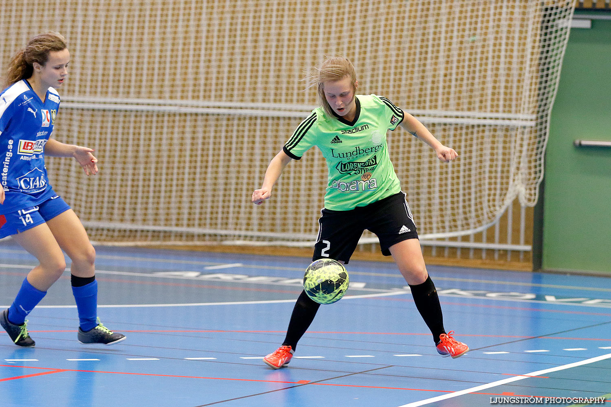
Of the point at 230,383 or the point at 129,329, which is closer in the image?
the point at 230,383

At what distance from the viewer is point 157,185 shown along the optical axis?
23.7 meters

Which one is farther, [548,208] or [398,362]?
[548,208]

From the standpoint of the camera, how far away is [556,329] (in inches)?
480

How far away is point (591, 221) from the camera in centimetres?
2127

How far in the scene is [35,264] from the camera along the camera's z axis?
18953mm

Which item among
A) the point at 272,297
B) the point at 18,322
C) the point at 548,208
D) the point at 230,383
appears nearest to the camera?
the point at 230,383

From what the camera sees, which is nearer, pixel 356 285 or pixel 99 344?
pixel 99 344

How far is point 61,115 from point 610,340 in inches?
575

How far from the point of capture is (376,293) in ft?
52.5

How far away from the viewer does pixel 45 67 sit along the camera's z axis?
30.5 feet

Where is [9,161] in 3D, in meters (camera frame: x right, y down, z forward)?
(-1.68, -0.24, 9.24)

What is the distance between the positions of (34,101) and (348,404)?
3.17 m

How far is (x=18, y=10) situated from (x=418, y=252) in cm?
1724

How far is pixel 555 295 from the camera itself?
1662 cm

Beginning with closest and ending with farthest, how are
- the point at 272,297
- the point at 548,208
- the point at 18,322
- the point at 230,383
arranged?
the point at 230,383, the point at 18,322, the point at 272,297, the point at 548,208

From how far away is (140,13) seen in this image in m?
23.8

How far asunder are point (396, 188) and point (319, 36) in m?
13.5

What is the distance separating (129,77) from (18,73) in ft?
47.4

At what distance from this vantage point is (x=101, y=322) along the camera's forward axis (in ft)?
38.2

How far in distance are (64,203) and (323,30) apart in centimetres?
1289

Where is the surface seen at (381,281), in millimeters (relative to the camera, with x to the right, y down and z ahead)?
(828, 859, 17891)

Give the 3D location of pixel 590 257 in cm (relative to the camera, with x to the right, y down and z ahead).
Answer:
(371, 70, 2131)
